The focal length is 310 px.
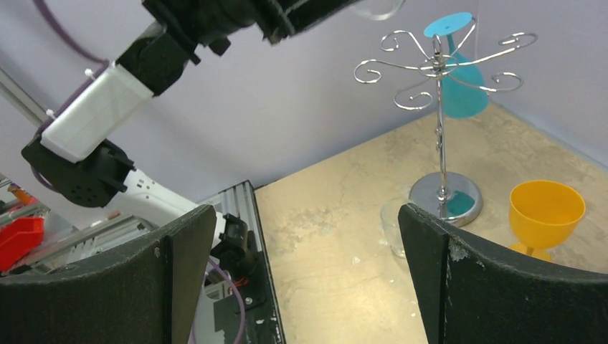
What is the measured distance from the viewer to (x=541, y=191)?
45.9 centimetres

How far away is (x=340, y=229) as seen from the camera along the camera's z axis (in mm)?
710

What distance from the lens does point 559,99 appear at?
66.8cm

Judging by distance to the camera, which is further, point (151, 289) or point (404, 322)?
point (404, 322)

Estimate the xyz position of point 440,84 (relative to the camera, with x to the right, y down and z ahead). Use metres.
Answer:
(0.206, -0.145, 0.488)

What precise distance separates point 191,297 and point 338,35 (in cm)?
72.8

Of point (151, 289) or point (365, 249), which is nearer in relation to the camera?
point (151, 289)

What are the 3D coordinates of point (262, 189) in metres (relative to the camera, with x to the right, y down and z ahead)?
(-0.134, 0.035, 0.888)

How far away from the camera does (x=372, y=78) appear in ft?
2.689

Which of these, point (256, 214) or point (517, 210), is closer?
point (517, 210)

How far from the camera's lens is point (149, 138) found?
76.5 cm

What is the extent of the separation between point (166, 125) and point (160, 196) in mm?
308

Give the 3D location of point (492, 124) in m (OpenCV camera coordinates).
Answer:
(0.470, -0.136, 0.793)

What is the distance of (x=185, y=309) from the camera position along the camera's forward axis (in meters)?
0.113

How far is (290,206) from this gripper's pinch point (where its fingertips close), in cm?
66.4

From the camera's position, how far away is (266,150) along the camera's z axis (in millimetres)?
877

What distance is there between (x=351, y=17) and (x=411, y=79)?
25.4 centimetres

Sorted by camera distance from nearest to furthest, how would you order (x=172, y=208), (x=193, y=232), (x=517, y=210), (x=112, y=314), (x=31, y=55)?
(x=112, y=314) → (x=193, y=232) → (x=517, y=210) → (x=172, y=208) → (x=31, y=55)

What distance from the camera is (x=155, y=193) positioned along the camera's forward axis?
508 mm

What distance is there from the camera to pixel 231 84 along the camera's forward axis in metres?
0.736

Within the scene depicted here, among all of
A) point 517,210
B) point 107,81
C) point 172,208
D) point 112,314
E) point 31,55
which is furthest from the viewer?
point 31,55

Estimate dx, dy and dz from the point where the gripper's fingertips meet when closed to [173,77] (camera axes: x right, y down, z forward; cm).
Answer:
(-16.0, -13.4, 21.8)

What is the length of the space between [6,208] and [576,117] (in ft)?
6.343

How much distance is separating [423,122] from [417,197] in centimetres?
29.2

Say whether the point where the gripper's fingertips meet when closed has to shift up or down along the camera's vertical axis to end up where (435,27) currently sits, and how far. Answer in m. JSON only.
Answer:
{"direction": "up", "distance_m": 0.271}

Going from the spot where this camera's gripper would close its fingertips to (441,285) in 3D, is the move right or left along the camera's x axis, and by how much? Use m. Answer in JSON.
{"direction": "right", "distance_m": 0.045}

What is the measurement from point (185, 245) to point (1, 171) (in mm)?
957
